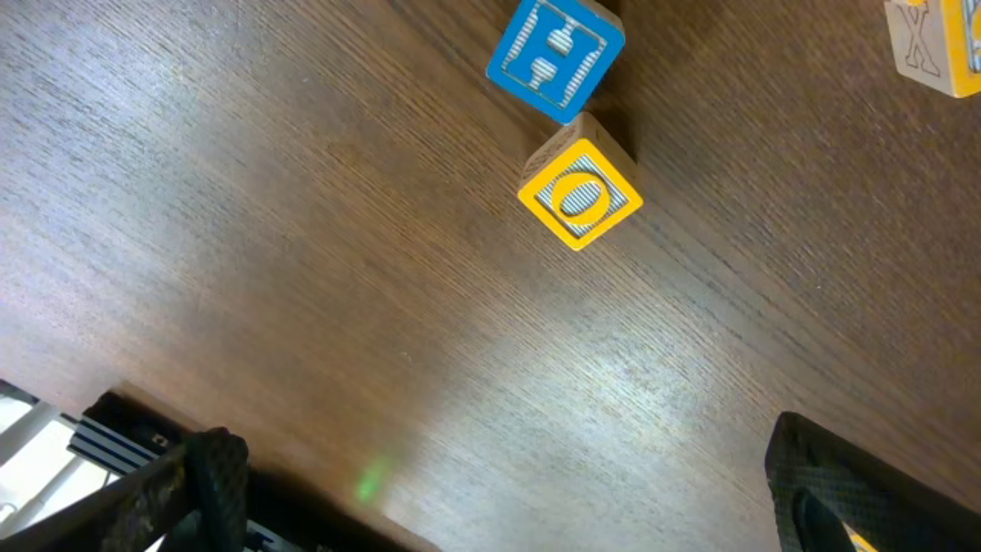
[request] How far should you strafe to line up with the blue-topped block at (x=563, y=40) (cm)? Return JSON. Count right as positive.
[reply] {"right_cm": 2.1}
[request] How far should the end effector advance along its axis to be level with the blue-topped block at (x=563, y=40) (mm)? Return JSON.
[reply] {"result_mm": 81}
